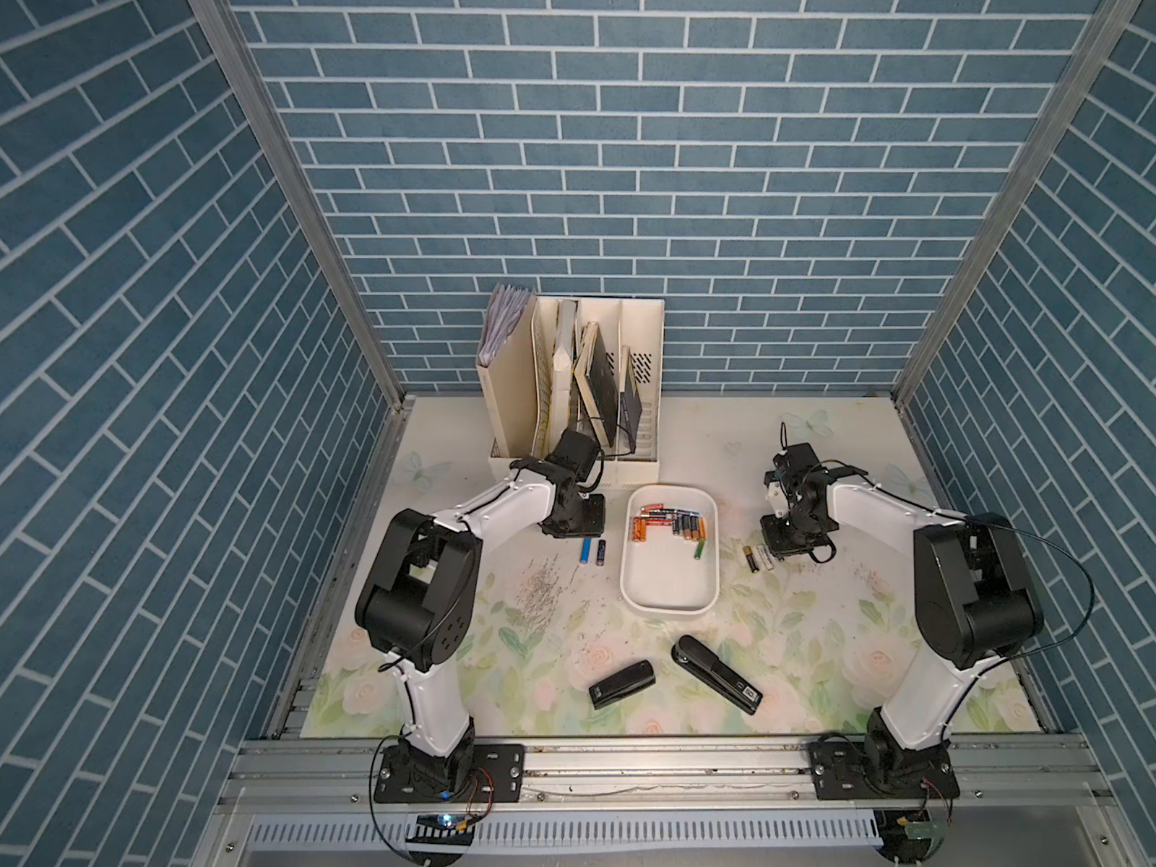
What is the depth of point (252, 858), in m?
0.703
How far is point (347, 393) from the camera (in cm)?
107.4
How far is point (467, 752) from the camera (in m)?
0.662
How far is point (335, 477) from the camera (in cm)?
103.0
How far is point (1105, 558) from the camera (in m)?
0.744
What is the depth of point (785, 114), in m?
0.816
